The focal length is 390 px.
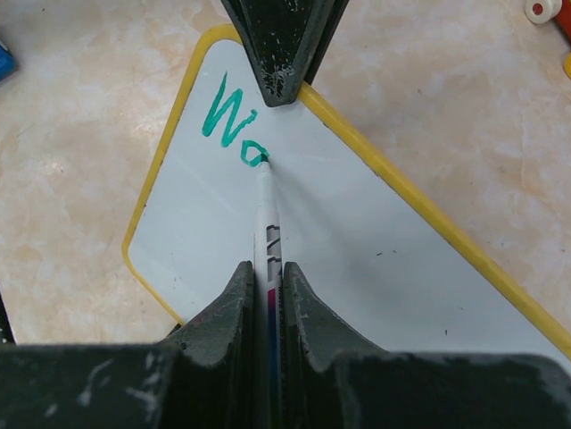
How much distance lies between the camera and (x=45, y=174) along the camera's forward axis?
0.326 meters

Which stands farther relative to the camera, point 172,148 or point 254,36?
point 172,148

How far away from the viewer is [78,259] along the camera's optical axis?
31.8 centimetres

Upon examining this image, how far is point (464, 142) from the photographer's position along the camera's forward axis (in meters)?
0.345

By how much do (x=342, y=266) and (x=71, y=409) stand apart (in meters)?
0.157

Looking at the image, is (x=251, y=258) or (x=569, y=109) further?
(x=569, y=109)

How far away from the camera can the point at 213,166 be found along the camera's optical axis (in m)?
0.196

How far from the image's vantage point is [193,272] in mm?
250

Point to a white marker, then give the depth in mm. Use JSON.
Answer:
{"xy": [266, 214], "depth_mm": 148}

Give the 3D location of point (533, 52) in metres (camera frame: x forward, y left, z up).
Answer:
(0.359, -0.232, 0.151)

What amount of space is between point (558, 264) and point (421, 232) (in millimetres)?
262

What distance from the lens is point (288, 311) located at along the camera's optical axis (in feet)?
0.320

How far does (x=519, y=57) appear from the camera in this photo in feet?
1.174

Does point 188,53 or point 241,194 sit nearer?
point 241,194

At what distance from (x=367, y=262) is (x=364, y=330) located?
4.3 centimetres

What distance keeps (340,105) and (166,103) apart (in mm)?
154

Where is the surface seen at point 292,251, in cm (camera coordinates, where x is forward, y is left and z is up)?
(19.4, -0.3, -1.9)

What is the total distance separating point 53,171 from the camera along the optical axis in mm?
327
